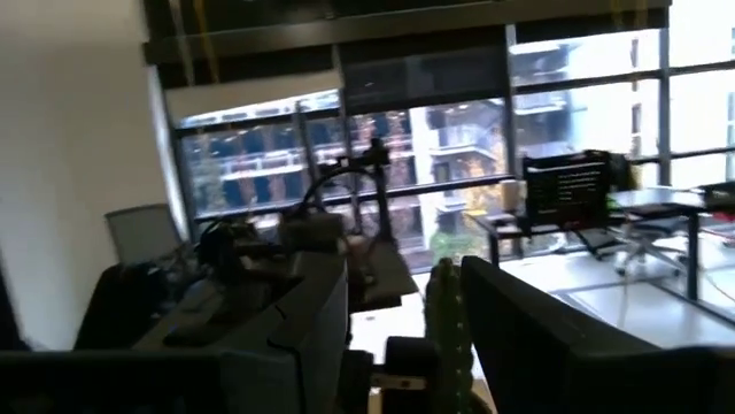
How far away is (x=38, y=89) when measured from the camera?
2949mm

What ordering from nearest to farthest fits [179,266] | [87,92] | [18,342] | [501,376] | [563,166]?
[501,376]
[18,342]
[563,166]
[179,266]
[87,92]

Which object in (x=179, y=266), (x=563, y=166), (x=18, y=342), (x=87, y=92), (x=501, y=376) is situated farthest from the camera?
(x=87, y=92)

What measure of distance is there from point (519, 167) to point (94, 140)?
3858 millimetres

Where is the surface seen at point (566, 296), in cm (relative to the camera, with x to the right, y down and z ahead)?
(150.9, 70.4, 292.0)

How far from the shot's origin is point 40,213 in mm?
2855

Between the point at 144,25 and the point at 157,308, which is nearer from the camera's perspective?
the point at 157,308

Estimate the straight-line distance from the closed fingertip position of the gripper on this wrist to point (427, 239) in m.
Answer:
3.68

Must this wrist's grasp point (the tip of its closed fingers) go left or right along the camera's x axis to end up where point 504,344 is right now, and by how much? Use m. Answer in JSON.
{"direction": "right", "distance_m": 0.017}

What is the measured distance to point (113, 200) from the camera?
3245mm

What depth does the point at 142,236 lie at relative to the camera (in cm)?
249.2

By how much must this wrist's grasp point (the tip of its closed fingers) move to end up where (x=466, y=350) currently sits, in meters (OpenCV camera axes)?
(0.110, 0.170, 0.381)

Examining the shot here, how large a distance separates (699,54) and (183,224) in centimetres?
521.7

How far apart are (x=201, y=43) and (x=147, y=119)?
0.82 m

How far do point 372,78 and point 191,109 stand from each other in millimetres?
1711

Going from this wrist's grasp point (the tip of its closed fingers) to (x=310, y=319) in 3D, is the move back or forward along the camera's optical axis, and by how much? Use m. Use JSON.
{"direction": "back", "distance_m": 0.041}

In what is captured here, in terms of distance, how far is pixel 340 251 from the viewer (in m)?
0.38

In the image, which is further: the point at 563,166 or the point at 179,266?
the point at 179,266

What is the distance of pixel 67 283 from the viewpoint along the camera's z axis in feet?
9.81

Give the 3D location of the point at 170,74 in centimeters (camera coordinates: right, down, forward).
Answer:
(-186.6, -120.7, 337.6)

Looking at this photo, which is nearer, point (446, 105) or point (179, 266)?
point (179, 266)

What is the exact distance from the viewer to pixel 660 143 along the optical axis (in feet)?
12.20

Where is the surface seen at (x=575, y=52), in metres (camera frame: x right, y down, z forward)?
(1.913, -1.467, 3.524)

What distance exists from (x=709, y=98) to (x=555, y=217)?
3021mm

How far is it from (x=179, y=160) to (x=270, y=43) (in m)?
1.39

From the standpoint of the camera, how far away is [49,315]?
2828 millimetres

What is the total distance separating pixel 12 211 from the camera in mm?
2653
